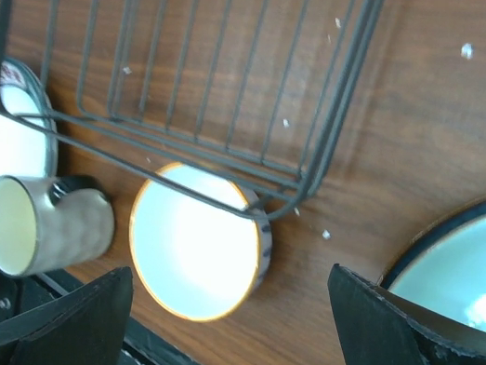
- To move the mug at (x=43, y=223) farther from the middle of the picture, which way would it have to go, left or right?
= left
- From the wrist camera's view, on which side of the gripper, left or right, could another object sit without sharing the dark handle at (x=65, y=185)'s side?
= right
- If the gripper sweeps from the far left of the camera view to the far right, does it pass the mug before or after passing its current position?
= before
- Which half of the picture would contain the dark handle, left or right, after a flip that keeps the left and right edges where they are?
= left
